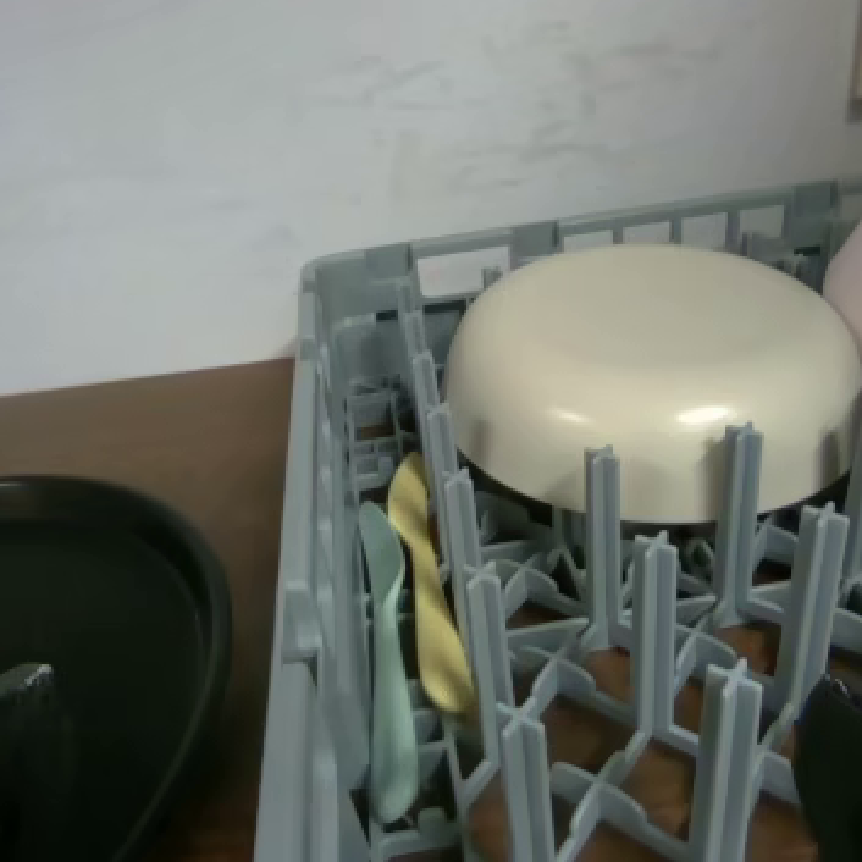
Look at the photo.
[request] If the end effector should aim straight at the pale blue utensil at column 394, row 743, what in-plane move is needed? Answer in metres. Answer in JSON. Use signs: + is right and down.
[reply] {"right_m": -0.014, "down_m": 0.135}
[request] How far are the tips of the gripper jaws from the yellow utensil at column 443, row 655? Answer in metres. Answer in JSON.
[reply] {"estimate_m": 0.203}
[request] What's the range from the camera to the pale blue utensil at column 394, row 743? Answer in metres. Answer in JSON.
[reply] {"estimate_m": 0.262}
